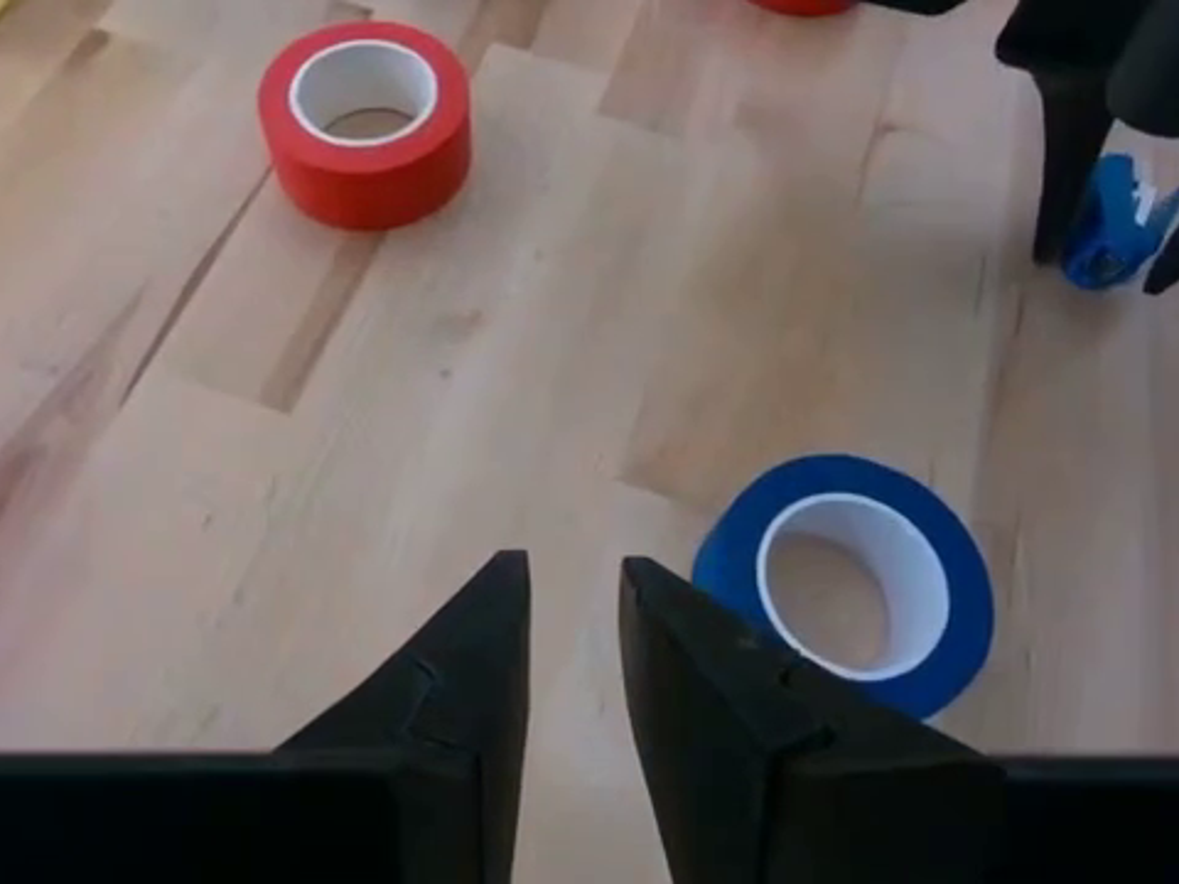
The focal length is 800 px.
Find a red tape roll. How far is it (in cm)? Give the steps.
Location: (367, 65)
Endpoints: (264, 126), (470, 126)
Span in pixels = 470 - 264 = 206 px
Actual span ≈ 5.8 cm
Depth = focal length × actual span / span in pixels = 800 × 5.8 / 206 = 22.5 cm
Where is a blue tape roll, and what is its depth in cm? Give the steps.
Location: (831, 494)
Endpoints: (740, 495), (988, 645)
Span in pixels = √((988 - 740)² + (645 - 495)²) = 290 px
Actual span ≈ 6.0 cm
Depth = focal length × actual span / span in pixels = 800 × 6.0 / 290 = 16.6 cm
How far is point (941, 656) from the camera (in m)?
0.17
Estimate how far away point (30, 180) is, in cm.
24.5
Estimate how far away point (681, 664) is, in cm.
7.8
